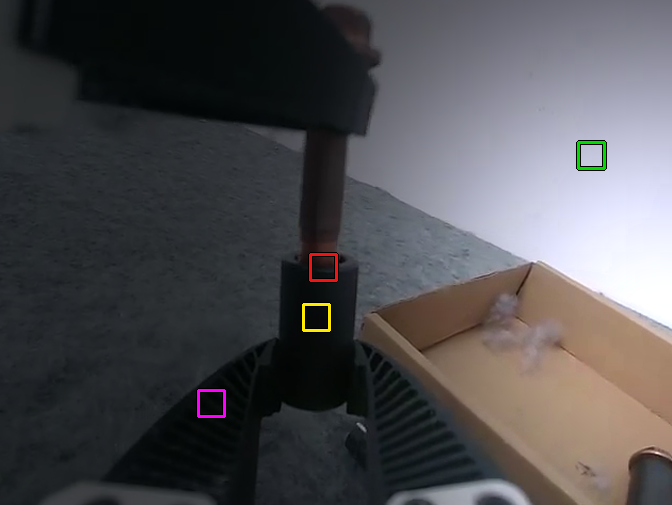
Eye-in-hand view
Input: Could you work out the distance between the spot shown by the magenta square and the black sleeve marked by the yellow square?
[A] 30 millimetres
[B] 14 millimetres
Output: A
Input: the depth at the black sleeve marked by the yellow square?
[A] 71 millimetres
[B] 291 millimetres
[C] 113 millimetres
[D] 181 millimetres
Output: C
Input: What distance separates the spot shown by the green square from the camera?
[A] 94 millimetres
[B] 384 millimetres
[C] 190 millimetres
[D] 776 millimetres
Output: B
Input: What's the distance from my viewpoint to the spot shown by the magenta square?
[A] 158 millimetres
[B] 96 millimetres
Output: B
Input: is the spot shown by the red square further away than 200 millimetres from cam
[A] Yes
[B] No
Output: B
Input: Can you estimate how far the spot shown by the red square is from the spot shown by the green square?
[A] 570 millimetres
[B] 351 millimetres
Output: B
